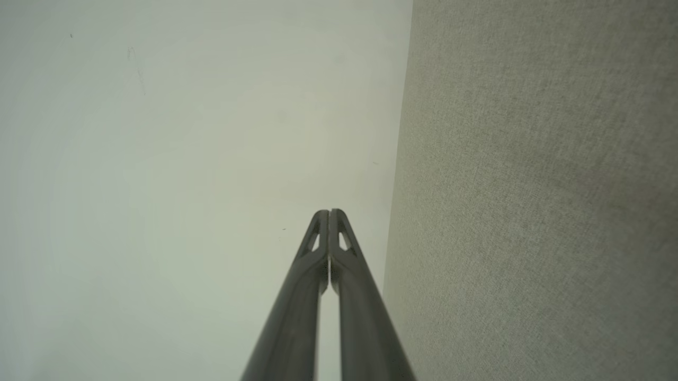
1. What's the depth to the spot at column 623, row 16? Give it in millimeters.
About 105 millimeters
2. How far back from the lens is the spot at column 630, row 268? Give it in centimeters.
About 11.1 centimeters
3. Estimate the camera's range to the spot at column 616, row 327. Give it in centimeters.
About 11.7 centimeters
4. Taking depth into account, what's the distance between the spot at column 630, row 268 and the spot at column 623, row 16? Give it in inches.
About 4.4 inches
